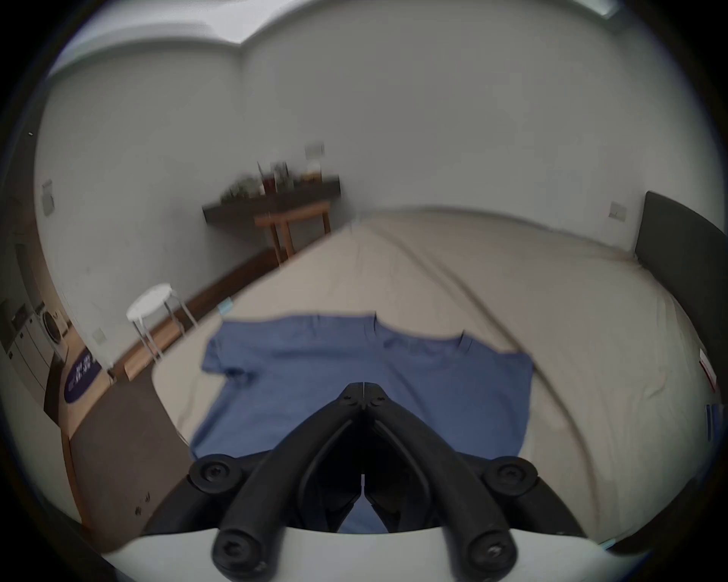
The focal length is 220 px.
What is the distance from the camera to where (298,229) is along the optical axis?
1742 mm

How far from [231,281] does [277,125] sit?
4.713ft

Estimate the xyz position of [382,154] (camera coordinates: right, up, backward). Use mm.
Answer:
(115, 906, -1236)

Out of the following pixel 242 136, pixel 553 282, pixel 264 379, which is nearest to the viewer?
pixel 264 379

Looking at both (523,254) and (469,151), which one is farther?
(469,151)

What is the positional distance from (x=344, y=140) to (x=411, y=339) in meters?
1.464

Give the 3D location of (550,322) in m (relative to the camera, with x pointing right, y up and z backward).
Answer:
(0.430, -0.070, -0.374)

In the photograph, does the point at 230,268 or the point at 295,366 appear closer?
the point at 295,366

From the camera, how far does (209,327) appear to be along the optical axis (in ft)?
1.543

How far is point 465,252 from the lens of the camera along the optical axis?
70.9cm

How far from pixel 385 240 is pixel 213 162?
1648 mm

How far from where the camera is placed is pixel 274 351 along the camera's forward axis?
0.384m

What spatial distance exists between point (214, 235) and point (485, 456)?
80.74 inches

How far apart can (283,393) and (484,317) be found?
0.420m

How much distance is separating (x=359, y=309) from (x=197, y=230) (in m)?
1.668

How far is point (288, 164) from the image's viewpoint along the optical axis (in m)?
1.519

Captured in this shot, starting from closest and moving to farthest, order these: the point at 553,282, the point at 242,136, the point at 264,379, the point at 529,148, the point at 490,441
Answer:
the point at 490,441 < the point at 264,379 < the point at 553,282 < the point at 529,148 < the point at 242,136

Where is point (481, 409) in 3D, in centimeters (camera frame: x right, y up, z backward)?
(17.0, -17.1, -25.5)

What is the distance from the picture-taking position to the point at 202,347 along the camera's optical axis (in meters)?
0.407

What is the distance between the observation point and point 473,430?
231 mm

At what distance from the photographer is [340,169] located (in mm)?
1400

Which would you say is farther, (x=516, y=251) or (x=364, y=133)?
(x=364, y=133)

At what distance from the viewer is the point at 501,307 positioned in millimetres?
440
